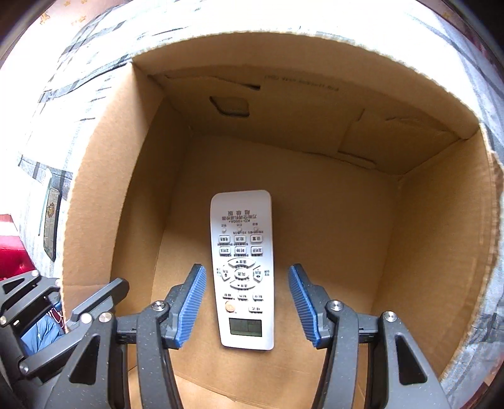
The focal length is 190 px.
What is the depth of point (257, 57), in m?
0.072
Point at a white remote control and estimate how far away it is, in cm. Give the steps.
Pixel: (240, 216)
Endpoints: (213, 272), (273, 269)
Apparent size = sqrt((273 - 213)^2 + (272 - 269)^2) = 60 px
Actual size: about 4.6 cm
Distance = focal length * actual size / apparent size = 190 * 4.6 / 60 = 14.6 cm
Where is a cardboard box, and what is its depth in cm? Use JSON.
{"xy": [380, 173], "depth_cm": 14.0}
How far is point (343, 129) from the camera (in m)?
0.110
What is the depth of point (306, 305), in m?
0.084
